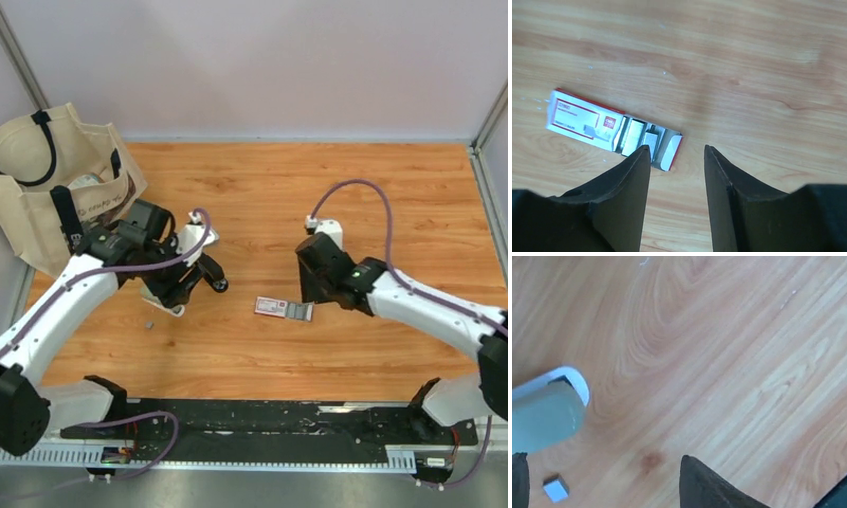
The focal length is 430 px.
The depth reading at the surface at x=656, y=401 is 10.8 inches.
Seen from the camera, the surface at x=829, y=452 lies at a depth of 12.1 inches.
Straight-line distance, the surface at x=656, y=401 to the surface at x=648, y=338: 1.6 inches.
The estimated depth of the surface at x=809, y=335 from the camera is 11.0 inches.
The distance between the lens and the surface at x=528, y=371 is 10.0 inches.
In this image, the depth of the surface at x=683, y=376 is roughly 10.8 inches.
